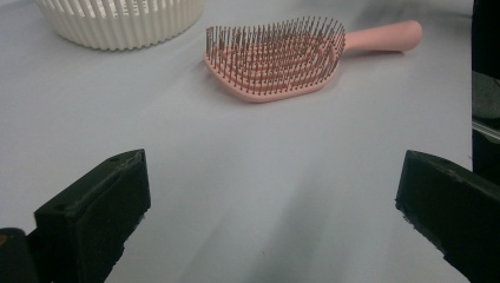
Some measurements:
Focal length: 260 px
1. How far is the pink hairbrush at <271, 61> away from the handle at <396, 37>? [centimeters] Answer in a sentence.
The distance from the pink hairbrush at <271, 61> to the handle at <396, 37> is 13.2 cm.
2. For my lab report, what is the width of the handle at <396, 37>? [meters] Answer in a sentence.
The width across the handle at <396, 37> works out to 0.021 m.
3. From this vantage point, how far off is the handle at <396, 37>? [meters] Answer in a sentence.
Along the camera's viewing axis, the handle at <396, 37> is 0.247 m out.
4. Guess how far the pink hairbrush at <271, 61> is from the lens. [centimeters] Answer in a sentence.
In this image, the depth of the pink hairbrush at <271, 61> is roughly 21.9 cm.
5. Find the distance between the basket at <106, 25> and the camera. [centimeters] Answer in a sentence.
From the lens, the basket at <106, 25> is about 19.7 cm away.
